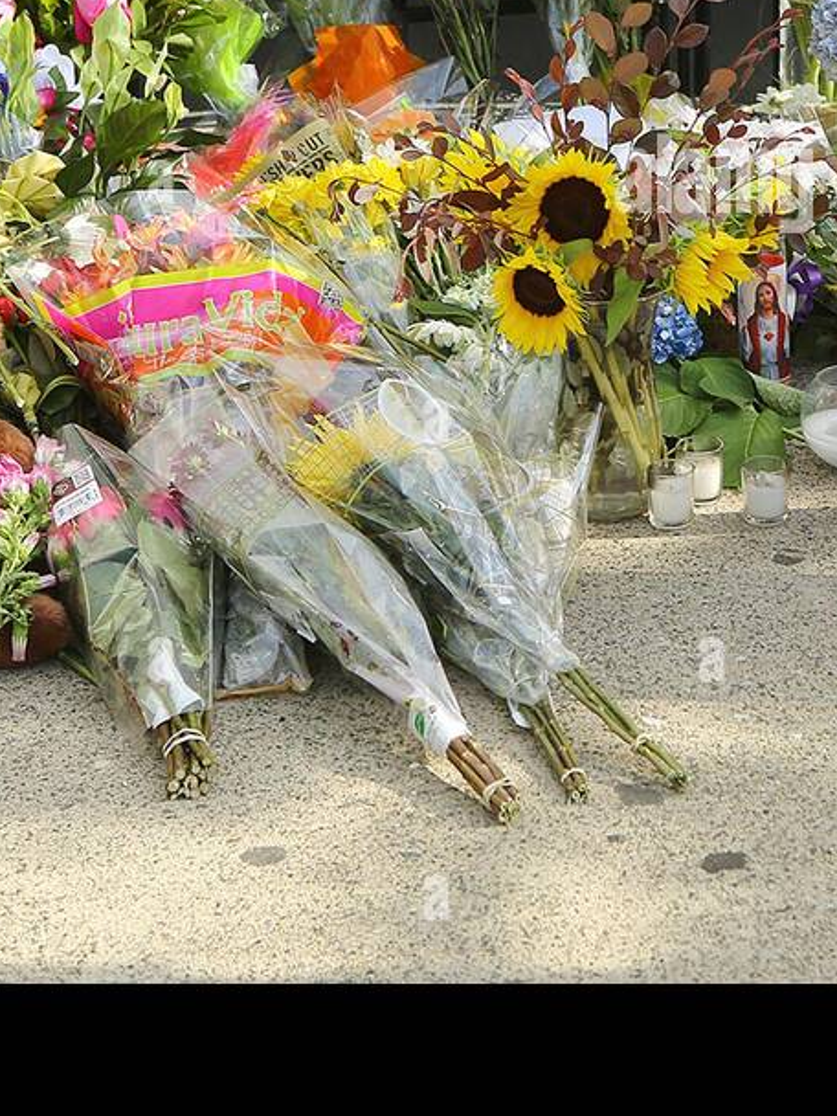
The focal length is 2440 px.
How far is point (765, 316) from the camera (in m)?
4.262
